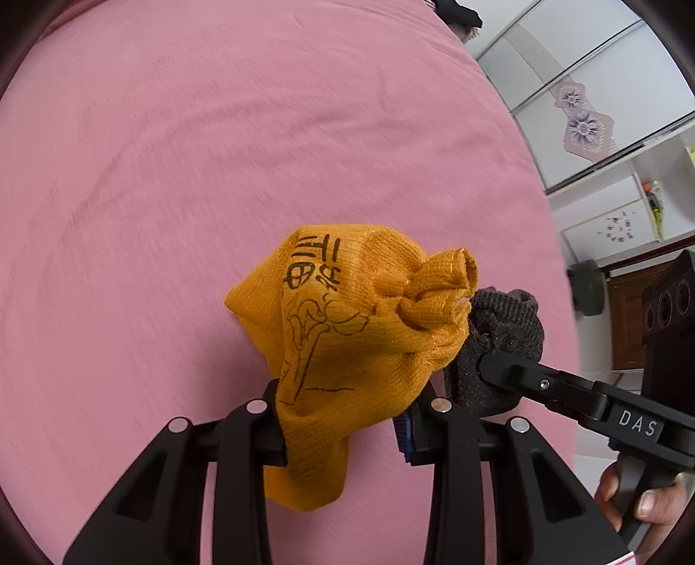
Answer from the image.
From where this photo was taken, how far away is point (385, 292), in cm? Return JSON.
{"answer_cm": 7.7}
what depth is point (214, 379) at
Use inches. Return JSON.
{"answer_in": 5.9}
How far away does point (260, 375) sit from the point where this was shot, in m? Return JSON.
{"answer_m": 0.161}
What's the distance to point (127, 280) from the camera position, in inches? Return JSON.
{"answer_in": 5.4}
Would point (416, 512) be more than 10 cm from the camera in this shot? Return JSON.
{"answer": true}
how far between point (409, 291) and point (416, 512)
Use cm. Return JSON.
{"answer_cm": 22.5}
